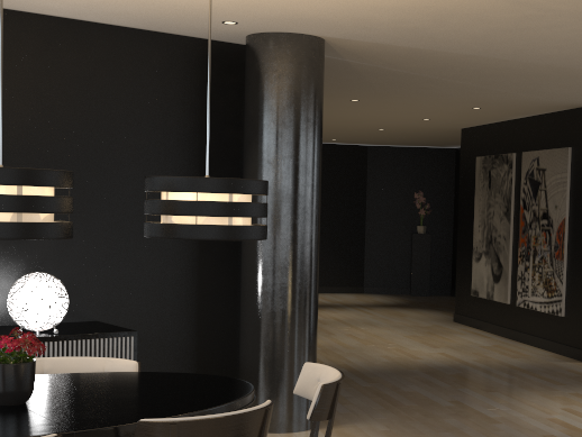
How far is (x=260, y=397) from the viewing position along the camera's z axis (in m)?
6.84

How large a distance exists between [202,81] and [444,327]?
23.1ft

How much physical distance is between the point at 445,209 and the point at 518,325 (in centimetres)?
644

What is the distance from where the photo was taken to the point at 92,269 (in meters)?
6.72

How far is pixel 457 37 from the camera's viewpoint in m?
6.70

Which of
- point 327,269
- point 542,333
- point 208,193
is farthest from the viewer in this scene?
point 327,269

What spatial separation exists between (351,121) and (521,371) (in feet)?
16.4

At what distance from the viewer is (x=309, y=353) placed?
6912 mm

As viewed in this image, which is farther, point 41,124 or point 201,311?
point 201,311

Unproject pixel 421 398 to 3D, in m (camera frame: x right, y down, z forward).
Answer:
(1.09, 1.50, 8.16)

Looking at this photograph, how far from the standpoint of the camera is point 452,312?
49.7 ft

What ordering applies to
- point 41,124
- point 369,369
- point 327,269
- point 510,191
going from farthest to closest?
point 327,269, point 510,191, point 369,369, point 41,124

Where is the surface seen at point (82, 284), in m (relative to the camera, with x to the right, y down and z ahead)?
(-1.37, 0.44, 6.68)

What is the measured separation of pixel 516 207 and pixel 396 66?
4.47 m

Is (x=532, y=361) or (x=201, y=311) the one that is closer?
(x=201, y=311)

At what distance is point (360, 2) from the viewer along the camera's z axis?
18.7ft

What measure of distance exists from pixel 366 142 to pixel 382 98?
6.93 m

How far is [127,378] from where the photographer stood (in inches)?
179

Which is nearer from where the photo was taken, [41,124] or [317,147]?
[41,124]

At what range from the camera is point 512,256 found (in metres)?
12.1

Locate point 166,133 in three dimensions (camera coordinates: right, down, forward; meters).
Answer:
(-0.85, -0.59, 7.01)

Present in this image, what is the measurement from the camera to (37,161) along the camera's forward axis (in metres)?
6.49

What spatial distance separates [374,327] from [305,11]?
7580 mm
